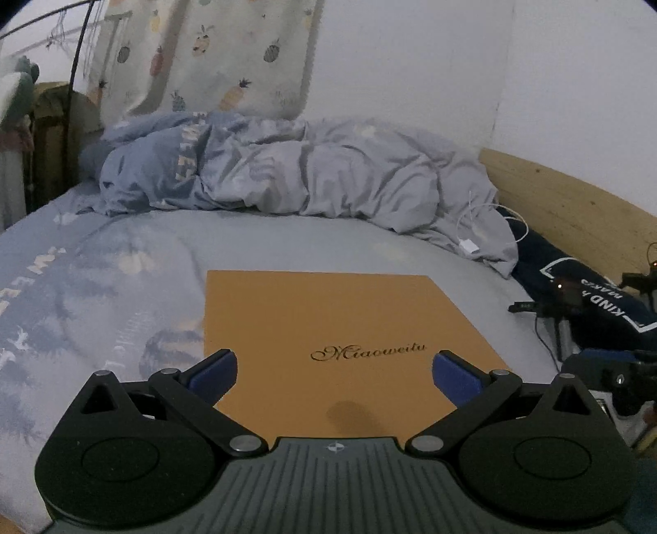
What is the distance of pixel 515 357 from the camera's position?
0.471 meters

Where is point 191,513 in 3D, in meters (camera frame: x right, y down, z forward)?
(-0.025, 0.039, 0.035)

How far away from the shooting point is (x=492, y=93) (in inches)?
48.88

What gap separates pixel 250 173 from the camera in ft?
2.550

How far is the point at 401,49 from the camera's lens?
1.100 m

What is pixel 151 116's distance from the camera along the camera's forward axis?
96.1 centimetres

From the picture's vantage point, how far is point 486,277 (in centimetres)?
77.6

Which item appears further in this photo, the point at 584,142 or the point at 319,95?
the point at 319,95

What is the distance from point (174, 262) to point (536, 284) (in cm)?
90.4

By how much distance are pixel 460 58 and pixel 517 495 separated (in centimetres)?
169.2

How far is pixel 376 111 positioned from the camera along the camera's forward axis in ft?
4.037

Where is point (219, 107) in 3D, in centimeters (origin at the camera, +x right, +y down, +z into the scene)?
(-53.3, -75.7, 109.8)

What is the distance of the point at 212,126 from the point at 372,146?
55.9cm

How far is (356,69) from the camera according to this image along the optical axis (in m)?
1.128

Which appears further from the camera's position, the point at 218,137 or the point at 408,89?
the point at 408,89

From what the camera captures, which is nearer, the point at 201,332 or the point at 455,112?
the point at 201,332

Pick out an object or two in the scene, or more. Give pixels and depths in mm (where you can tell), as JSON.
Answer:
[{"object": "wooden headboard", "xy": [575, 213], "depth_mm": 857}, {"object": "white charger cable", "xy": [469, 245]}, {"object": "grey-blue bed sheet", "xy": [102, 287], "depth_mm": 387}, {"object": "dark pillow", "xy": [609, 330]}, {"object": "crumpled grey-blue duvet", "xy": [295, 172], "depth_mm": 851}, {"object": "flat orange-brown mat", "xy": [328, 320], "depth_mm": 279}]

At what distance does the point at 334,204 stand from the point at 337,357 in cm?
72.8
